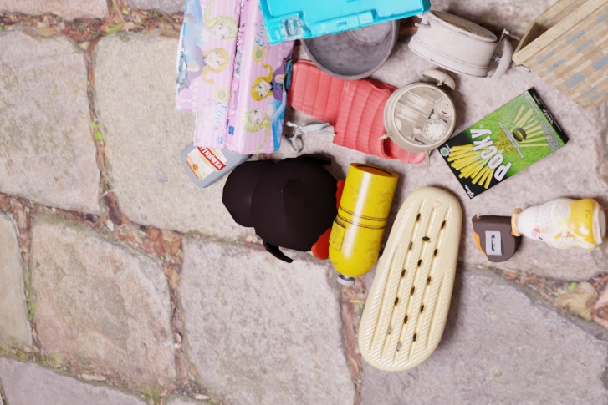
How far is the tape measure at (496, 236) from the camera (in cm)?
100.1
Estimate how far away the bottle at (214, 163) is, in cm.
118.4
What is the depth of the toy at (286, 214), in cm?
110.6
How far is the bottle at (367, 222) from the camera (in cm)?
105.9
